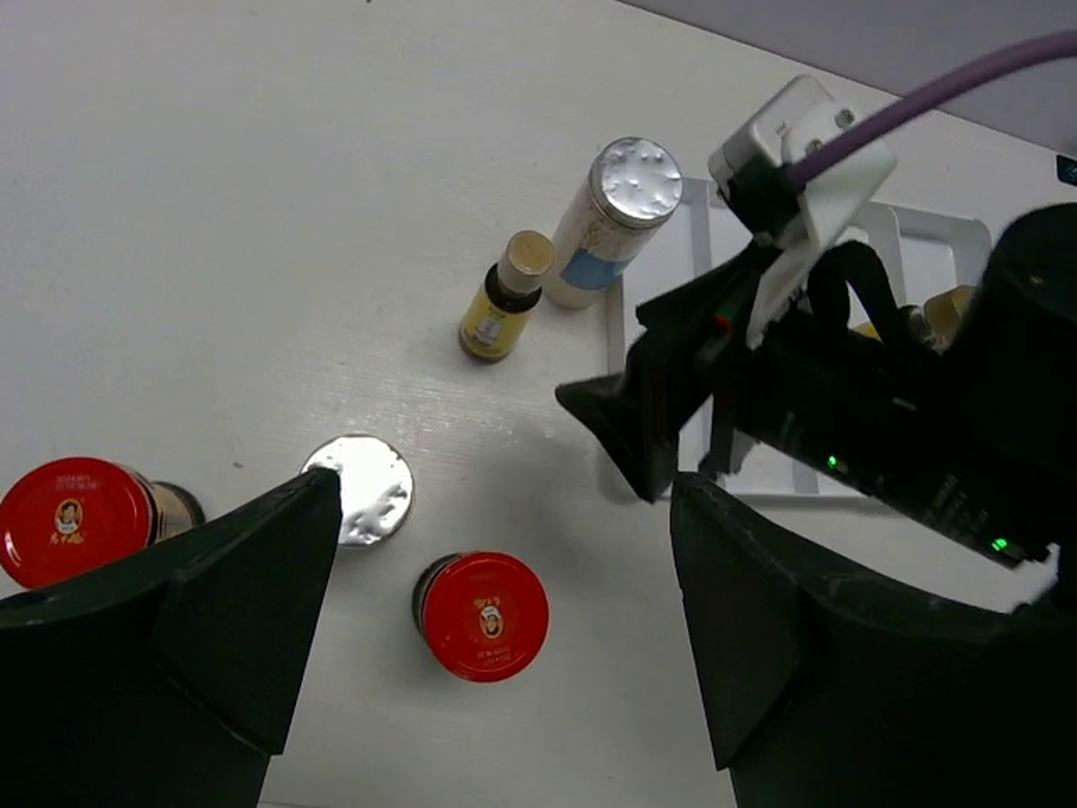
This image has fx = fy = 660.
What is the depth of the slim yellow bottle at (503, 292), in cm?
40.8
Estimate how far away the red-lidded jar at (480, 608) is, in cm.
33.0
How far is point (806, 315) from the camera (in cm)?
25.7
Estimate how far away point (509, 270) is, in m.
0.376
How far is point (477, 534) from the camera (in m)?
0.482
